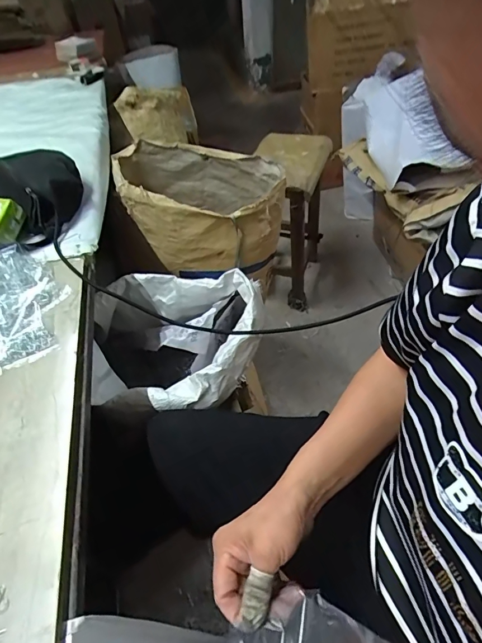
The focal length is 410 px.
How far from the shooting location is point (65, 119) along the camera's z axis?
42.85 inches

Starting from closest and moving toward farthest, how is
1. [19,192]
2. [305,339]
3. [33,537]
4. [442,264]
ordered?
[442,264], [33,537], [19,192], [305,339]

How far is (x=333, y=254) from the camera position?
6.254 feet

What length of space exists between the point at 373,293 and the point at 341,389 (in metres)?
0.493

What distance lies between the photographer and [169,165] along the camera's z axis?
106.6 cm

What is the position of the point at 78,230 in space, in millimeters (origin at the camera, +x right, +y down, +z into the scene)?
(-259, -146, 650)

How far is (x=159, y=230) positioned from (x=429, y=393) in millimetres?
697

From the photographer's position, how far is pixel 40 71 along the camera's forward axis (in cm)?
150.7

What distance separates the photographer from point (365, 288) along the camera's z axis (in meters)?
1.680

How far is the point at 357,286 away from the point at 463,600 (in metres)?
1.528

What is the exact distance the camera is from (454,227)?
27.4 centimetres

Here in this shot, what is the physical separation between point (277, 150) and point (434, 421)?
4.412 ft

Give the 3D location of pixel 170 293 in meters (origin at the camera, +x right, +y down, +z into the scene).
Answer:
(-0.124, -0.050, 0.715)

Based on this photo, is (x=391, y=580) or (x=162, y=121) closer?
(x=391, y=580)

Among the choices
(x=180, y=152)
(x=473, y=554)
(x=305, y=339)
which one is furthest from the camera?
(x=305, y=339)

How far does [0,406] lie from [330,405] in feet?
3.400

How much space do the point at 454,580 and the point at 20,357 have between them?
46.1cm

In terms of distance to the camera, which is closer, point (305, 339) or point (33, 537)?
point (33, 537)

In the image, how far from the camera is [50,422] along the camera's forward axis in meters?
0.413

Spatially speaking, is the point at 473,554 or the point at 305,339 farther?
the point at 305,339

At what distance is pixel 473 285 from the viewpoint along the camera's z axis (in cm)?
24.7

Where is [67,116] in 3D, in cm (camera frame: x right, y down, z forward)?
(-47.7, -56.5, 111.9)

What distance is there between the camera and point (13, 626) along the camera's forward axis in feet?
0.958
